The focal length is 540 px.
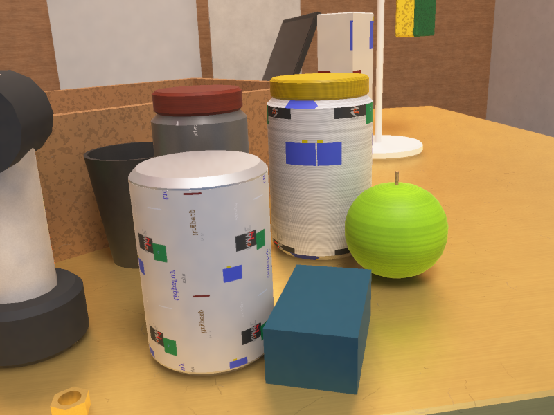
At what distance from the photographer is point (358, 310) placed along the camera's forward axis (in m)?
0.28

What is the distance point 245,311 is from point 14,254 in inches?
5.20

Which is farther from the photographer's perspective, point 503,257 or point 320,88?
point 503,257

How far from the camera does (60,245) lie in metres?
0.45

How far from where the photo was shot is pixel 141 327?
0.34 m

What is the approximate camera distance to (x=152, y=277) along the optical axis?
27.6 centimetres

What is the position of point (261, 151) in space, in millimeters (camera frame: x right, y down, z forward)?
(-17, -61, 583)

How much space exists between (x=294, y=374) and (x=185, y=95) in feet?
0.60

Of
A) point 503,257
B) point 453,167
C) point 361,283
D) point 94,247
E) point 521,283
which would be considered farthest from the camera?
point 453,167

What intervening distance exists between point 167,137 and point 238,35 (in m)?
2.22

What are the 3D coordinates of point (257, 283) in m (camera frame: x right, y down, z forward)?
(-0.010, 0.040, 0.283)

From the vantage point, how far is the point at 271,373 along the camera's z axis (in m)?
0.28

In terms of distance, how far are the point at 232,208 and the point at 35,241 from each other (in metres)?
0.12

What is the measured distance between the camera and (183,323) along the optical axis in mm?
275

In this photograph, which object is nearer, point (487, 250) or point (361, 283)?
point (361, 283)

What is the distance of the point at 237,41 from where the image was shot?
2444mm

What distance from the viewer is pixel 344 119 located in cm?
39.5
